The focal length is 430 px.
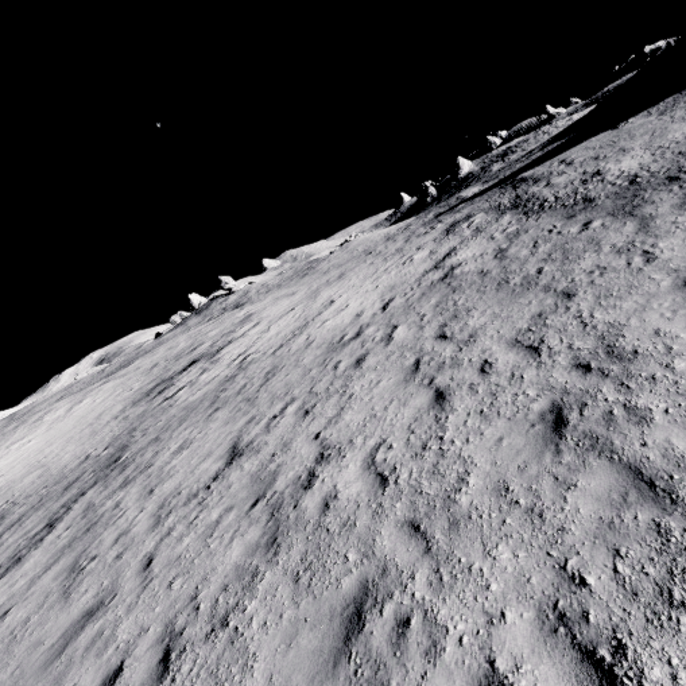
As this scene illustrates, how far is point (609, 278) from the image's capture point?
9.58m

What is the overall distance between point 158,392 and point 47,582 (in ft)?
35.4

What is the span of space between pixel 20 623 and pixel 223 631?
585 centimetres

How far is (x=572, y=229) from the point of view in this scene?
43.5 feet

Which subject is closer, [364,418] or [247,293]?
[364,418]

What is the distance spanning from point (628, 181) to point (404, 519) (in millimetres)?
14788

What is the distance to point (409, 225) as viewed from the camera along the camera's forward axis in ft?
113

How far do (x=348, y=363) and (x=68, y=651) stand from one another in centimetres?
843

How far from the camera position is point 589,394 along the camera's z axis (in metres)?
6.84

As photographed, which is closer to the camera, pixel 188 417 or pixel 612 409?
pixel 612 409

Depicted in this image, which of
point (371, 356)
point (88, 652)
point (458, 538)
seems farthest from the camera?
point (371, 356)

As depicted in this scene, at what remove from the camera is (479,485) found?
6399 mm

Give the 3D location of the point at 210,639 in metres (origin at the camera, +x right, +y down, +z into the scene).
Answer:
(-1.91, 4.31, 6.52)

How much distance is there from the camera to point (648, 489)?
5.02m

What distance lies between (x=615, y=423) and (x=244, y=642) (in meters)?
6.10

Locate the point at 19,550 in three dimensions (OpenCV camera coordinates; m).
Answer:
(-8.90, 5.72, 12.64)

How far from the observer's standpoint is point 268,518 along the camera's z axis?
831 centimetres

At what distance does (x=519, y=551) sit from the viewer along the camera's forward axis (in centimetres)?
520

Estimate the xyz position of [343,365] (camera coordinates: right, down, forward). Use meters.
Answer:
(0.03, 0.67, 12.85)

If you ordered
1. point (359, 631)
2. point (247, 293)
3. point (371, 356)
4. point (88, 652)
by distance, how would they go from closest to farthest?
point (359, 631)
point (88, 652)
point (371, 356)
point (247, 293)

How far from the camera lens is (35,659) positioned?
814 cm

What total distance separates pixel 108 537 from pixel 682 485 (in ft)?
38.2
